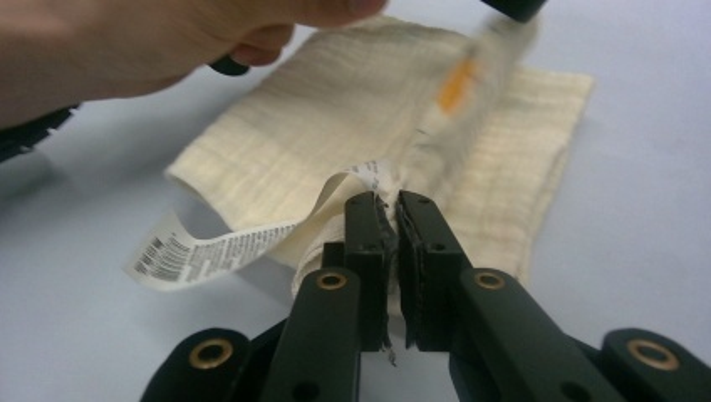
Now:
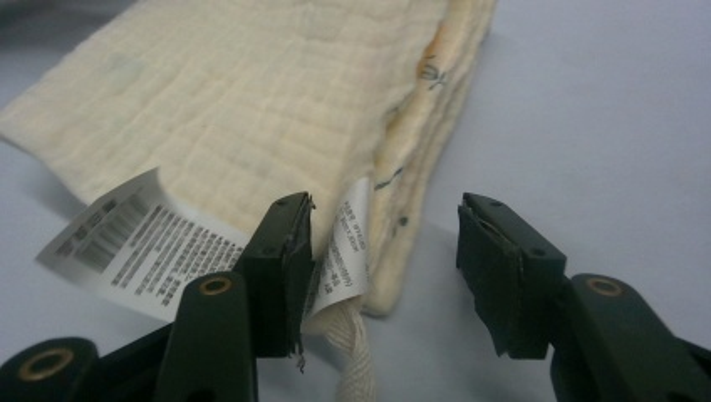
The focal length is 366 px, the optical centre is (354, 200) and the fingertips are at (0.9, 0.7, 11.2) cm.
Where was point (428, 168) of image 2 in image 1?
[532, 233]
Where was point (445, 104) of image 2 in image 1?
[545, 177]
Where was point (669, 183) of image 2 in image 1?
out of view
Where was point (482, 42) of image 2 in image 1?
[576, 124]
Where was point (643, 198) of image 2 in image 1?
out of view
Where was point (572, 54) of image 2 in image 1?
[662, 140]
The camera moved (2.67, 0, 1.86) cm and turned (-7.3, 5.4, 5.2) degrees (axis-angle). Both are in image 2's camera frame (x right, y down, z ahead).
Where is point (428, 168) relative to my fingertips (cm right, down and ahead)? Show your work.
Match in image 1: (532, 233)
Lens distortion: small
Corrected for the turn = (532, 233) rotated by (7.3, -5.4, -5.2) degrees = (491, 172)
Parallax in x = 491 − 428 = 63 px
Pixels from centre = 491 − 354 = 137 px
Depth = (focal length × move right − pixels from centre × move ahead) / parallax = (366 × 2.67 − 137 × 1.86) / 63 = (977.22 − 254.82) / 63 = 722.4 / 63 = 11.5 cm
Right of the camera = (x − centre x) × depth / focal length = (428 − 354) × 11.5 / 366 = 2.3 cm
Down from the camera = (y − centre y) × depth / focal length = (168 − 200) × 11.5 / 366 = -1.0 cm
Offset = (right, down, depth) − fingertips = (2.3, -1.0, 11.5) − (0.9, 0.7, 11.2) = (1.4, -1.7, 0.3) cm
Between the fingers? maybe
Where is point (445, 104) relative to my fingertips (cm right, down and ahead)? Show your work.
Match in image 1: (545, 177)
Lens distortion: small
Corrected for the turn = (545, 177) rotated by (7.3, -5.4, -5.2) degrees = (501, 116)
Parallax in x = 501 − 445 = 56 px
Pixels from centre = 501 − 354 = 147 px
Depth = (focal length × move right − pixels from centre × move ahead) / parallax = (366 × 2.67 − 147 × 1.86) / 56 = (977.22 − 273.42) / 56 = 703.8 / 56 = 12.6 cm
Right of the camera = (x − centre x) × depth / focal length = (445 − 354) × 12.6 / 366 = 3.1 cm
Down from the camera = (y − centre y) × depth / focal length = (104 − 200) × 12.6 / 366 = -3.3 cm
Offset = (right, down, depth) − fingertips = (3.1, -3.3, 12.6) − (0.9, 0.7, 11.2) = (2.2, -4.0, 1.4) cm
Between the fingers? no
